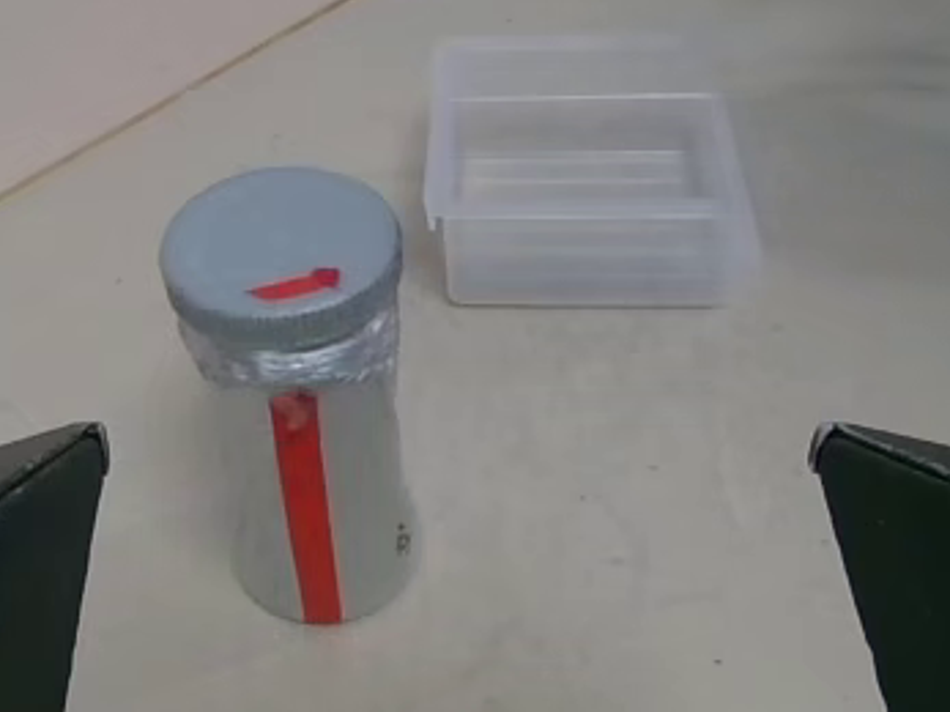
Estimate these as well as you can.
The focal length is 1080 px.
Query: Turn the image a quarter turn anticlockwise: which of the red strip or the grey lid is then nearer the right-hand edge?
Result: the red strip
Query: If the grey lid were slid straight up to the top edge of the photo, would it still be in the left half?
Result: yes
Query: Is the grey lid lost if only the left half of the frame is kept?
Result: no
